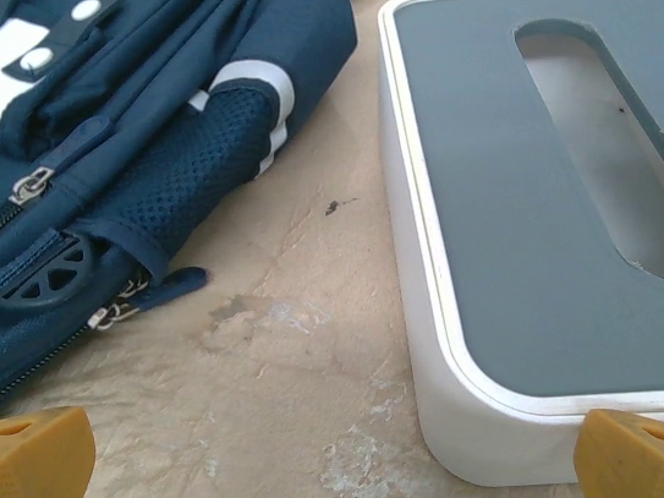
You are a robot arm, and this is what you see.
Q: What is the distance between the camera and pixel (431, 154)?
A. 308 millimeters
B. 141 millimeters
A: B. 141 millimeters
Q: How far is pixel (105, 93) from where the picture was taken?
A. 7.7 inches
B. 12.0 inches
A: A. 7.7 inches
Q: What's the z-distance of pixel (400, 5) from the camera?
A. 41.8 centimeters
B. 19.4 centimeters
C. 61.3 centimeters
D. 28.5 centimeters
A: B. 19.4 centimeters
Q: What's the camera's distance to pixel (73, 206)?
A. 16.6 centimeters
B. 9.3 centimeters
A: A. 16.6 centimeters
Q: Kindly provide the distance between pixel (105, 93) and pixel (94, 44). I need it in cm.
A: 2.6 centimeters
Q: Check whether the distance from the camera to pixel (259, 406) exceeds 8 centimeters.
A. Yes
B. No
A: A. Yes
